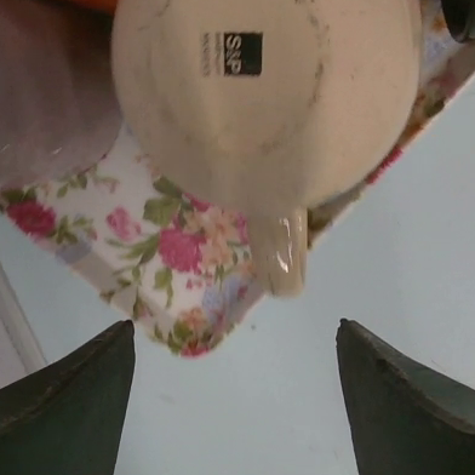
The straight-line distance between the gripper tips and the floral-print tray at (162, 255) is eleven centimetres.
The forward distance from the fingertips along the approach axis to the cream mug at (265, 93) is four centimetres.
